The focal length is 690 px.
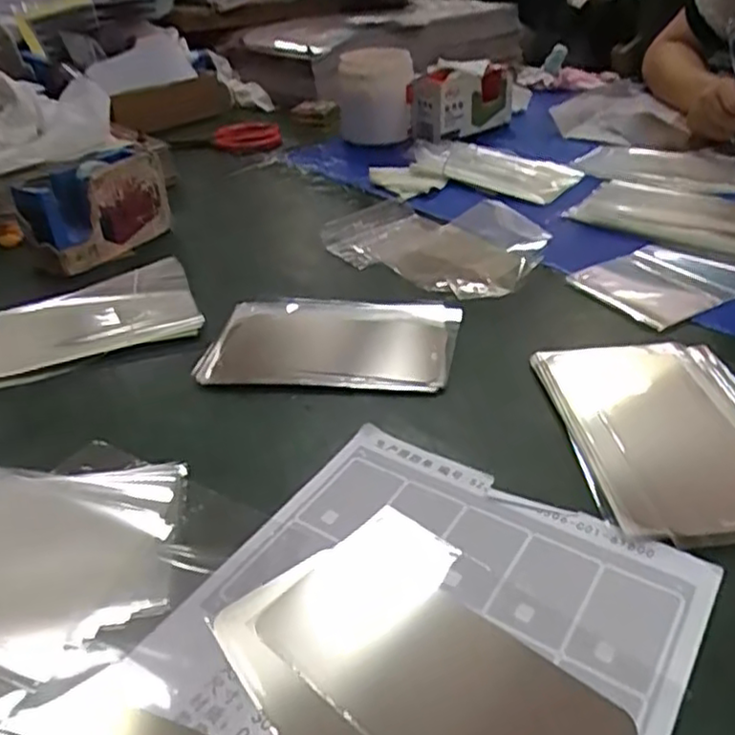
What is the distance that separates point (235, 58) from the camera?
1202mm

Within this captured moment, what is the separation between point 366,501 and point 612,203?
46.2 cm

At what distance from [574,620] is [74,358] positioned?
0.396 meters

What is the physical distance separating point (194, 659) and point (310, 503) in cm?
10.3

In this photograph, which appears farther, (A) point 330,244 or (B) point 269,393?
(A) point 330,244

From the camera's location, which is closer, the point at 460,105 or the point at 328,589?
the point at 328,589

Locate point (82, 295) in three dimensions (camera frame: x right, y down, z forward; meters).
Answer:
(-0.240, -0.060, 0.580)

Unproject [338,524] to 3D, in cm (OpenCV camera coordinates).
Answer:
(-1.5, 8.4, 37.1)

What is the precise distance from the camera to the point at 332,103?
1.022 m

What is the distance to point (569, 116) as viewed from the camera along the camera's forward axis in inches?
36.09

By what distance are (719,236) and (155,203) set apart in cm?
53.5

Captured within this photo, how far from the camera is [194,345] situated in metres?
0.528

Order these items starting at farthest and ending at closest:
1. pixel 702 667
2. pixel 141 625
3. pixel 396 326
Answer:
pixel 396 326 → pixel 141 625 → pixel 702 667

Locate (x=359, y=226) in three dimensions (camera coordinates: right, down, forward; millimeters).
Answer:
(-7, -139, 677)

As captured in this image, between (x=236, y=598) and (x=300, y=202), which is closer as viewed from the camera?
(x=236, y=598)

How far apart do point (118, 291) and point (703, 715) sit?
19.69 inches

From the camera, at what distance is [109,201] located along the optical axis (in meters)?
0.646

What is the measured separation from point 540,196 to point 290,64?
2.027ft

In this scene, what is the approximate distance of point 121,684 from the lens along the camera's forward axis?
299mm

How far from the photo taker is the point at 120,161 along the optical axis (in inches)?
25.72

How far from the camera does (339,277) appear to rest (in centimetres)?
63.1

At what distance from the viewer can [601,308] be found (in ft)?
1.772

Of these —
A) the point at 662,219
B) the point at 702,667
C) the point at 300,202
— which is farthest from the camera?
the point at 300,202
